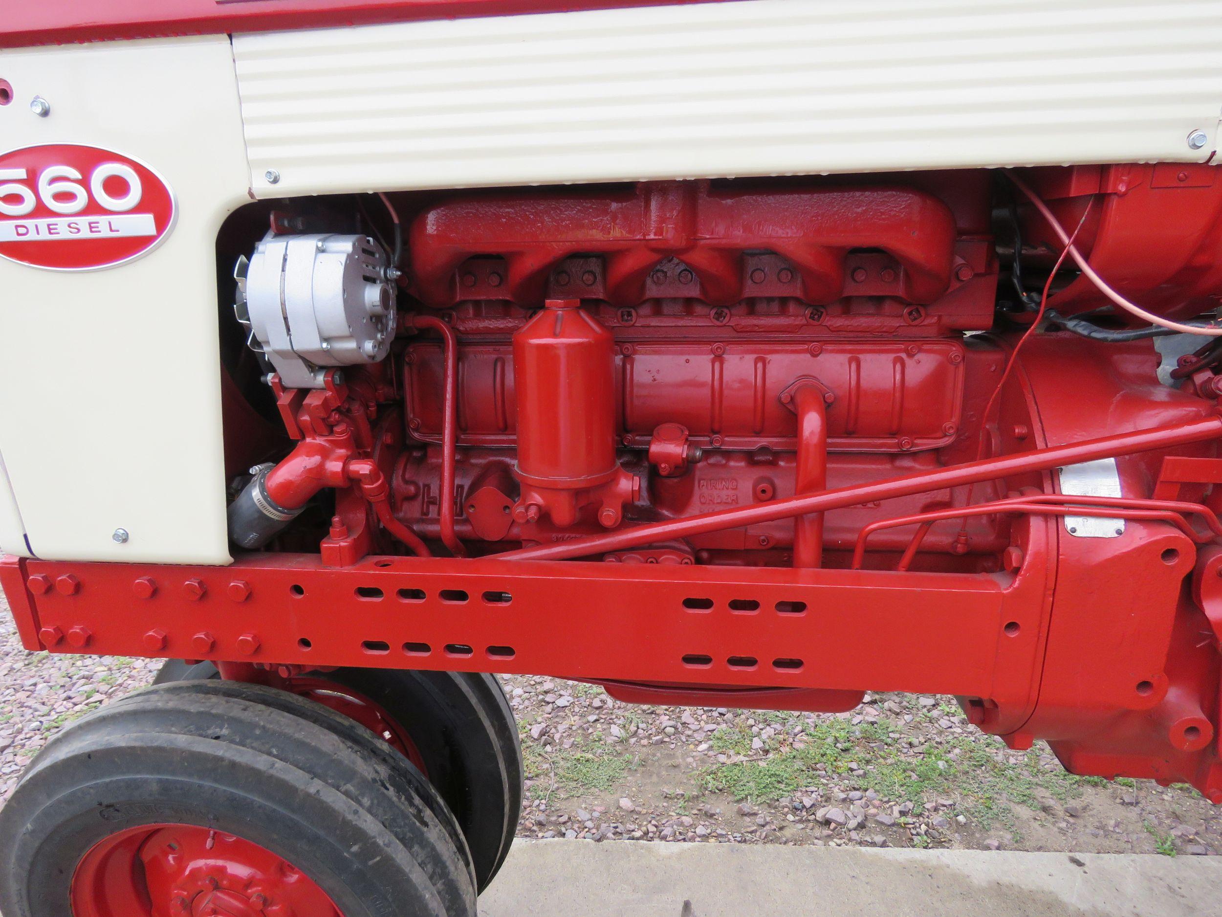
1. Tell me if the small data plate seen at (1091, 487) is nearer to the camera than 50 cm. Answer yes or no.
no
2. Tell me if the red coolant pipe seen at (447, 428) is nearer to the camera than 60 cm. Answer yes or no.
no
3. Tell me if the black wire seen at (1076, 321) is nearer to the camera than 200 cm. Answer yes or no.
yes
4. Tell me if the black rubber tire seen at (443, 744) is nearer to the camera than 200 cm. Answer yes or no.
yes
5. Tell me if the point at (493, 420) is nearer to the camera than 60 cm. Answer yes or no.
no
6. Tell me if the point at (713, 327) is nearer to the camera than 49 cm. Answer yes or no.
no
